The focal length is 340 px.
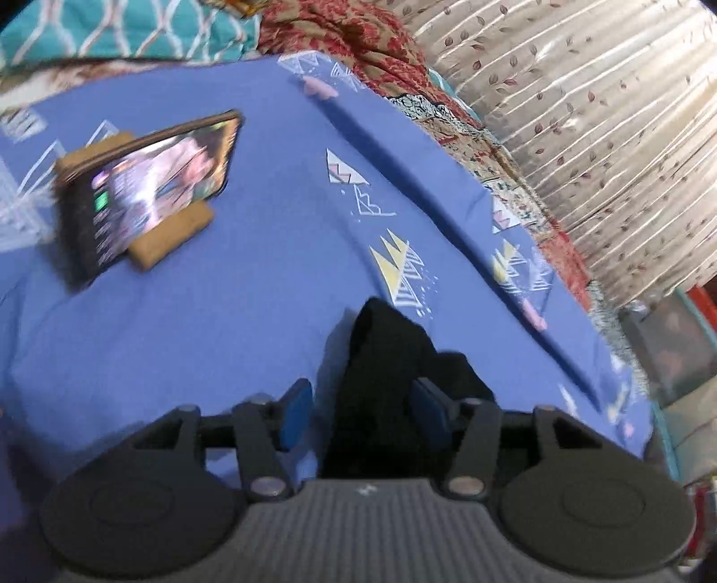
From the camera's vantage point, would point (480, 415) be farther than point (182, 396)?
No

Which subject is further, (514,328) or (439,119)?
(439,119)

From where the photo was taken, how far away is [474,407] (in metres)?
0.096

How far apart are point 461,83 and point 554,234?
0.725m

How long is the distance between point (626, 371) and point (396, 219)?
2.811ft

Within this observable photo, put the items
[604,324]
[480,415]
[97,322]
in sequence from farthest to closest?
[604,324] → [97,322] → [480,415]

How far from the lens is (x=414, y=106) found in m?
0.646

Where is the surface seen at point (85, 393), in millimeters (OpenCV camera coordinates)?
(-143, 43, 120)

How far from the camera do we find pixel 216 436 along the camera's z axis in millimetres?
84

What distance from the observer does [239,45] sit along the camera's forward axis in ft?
1.416

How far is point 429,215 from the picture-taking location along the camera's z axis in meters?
0.560

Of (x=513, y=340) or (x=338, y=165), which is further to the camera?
(x=513, y=340)

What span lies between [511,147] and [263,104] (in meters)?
1.127

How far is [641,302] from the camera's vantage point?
1246 millimetres

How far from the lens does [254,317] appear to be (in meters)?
0.215

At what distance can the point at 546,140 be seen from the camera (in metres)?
1.090

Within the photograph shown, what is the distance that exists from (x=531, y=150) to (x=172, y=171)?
136.6cm

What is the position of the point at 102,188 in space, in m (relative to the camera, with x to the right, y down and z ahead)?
(-0.137, -0.062, 0.123)

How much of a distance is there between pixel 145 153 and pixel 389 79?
719mm

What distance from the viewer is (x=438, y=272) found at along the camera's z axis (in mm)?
459

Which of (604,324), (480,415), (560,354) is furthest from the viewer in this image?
(604,324)

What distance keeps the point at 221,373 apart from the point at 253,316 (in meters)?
0.049

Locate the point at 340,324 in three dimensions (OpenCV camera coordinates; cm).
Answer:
(-2.1, 1.1, 25.9)
